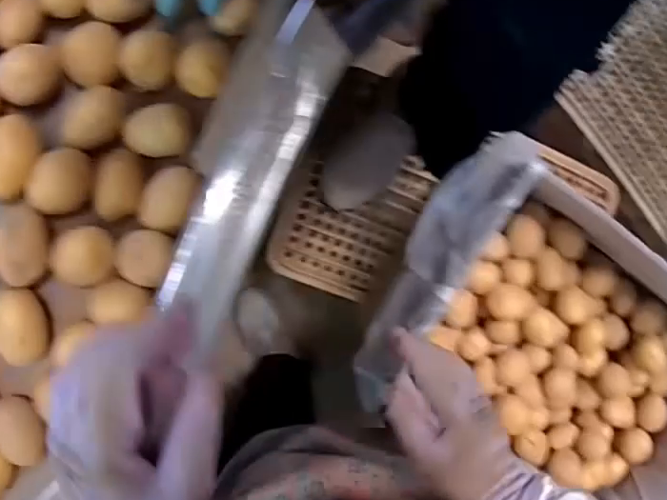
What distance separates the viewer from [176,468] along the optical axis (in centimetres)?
25.0

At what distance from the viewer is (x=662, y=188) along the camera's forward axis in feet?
3.226

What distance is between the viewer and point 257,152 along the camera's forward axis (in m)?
0.317

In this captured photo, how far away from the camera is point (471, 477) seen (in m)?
0.403

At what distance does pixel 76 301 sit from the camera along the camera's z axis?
376mm

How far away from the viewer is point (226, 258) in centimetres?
31.4

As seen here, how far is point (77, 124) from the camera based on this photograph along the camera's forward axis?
0.362 metres

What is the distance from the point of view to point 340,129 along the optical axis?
3.090 ft

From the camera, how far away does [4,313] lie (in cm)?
34.0

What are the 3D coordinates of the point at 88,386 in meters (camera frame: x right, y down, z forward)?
(-0.111, 0.057, 0.243)
